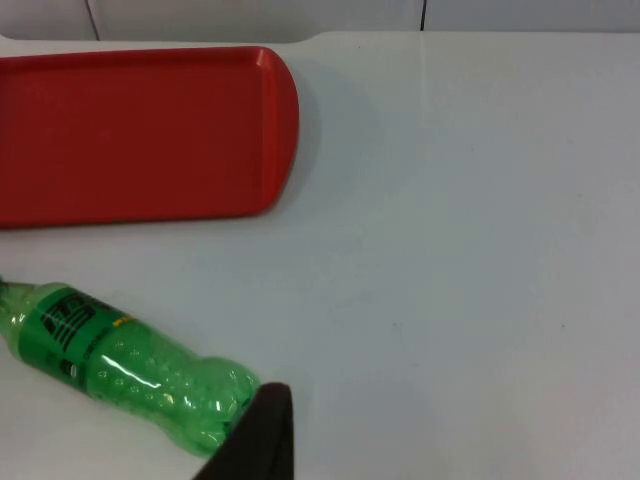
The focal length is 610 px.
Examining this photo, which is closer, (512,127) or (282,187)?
(282,187)

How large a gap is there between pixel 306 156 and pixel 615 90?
0.336 meters

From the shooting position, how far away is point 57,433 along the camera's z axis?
413mm

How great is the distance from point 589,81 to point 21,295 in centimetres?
58.4

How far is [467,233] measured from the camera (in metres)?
0.519

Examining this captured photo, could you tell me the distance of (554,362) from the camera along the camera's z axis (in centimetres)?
43.8

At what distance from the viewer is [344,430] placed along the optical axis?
1.341 ft

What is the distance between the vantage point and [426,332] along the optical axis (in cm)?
45.6

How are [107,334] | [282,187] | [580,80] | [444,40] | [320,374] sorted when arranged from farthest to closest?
1. [444,40]
2. [580,80]
3. [282,187]
4. [320,374]
5. [107,334]

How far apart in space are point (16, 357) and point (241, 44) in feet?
1.541

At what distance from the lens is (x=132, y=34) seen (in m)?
0.755

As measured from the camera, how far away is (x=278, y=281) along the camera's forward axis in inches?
19.32

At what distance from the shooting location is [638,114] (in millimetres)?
617

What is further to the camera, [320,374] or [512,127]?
[512,127]

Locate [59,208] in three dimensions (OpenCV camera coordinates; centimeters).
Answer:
(-23.0, -4.3, 54.5)

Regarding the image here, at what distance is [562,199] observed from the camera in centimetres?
54.2

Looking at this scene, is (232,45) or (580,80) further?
(232,45)

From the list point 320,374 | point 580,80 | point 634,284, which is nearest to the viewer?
point 320,374

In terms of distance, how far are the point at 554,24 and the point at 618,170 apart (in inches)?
9.70

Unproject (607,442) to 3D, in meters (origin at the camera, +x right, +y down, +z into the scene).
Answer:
(0.187, 0.120, 0.400)

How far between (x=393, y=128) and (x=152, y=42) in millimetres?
320

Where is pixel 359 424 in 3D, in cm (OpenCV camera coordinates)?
(2.7, 11.3, 41.1)

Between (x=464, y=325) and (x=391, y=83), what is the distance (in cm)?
31.5
